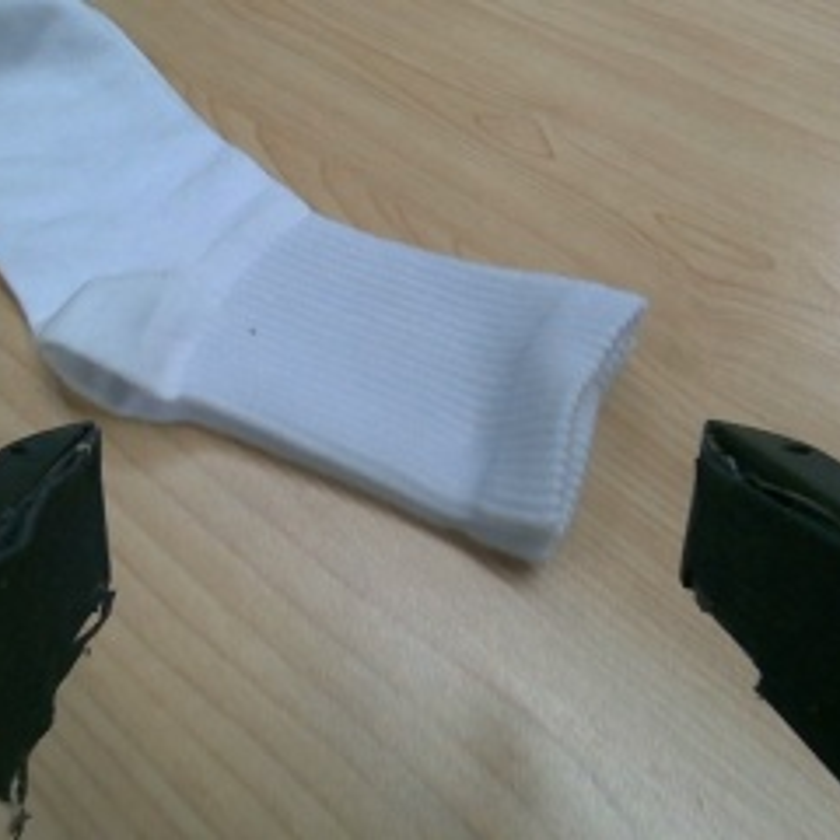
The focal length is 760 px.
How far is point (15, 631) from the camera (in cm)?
7.3
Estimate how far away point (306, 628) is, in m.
0.175
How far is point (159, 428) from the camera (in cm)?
20.3
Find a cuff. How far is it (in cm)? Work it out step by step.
Pixel: (537, 421)
Endpoints: (500, 400), (590, 431)
Apparent size = √((590 - 500)² + (431 - 400)²) = 95 px
True size ≈ 2.2 cm
Distance = focal length × true size / apparent size = 760 × 2.2 / 95 = 17.6 cm
